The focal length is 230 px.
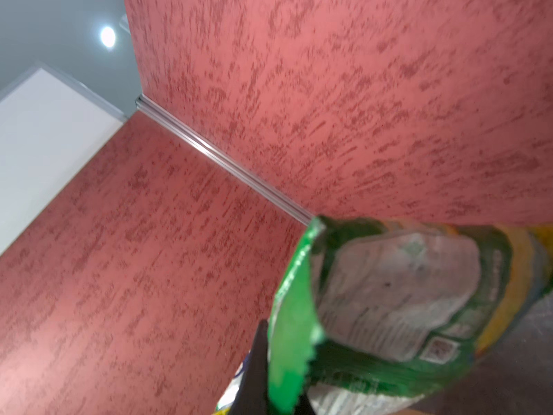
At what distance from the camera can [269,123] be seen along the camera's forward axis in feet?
1.862

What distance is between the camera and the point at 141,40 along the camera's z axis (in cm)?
52.1

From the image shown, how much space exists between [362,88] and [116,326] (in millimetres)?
759

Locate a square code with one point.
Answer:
[439, 350]

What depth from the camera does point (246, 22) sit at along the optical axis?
38.6 cm

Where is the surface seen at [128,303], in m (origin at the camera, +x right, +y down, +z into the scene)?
(-0.395, 0.239, 0.610)

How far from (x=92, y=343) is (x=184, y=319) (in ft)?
0.707

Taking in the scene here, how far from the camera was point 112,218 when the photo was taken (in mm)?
635

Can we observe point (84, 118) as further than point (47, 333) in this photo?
Yes

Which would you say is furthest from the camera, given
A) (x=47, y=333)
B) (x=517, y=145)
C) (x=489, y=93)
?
(x=47, y=333)

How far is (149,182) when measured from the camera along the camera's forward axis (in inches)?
27.33

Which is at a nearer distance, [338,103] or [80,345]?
[338,103]

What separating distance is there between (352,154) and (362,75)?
0.594 feet

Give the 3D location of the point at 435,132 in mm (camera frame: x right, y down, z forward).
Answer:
(274, -122, 413)

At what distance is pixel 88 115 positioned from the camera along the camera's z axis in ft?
2.210

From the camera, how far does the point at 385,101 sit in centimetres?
40.3

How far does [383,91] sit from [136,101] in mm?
708

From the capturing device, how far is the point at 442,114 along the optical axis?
382 mm
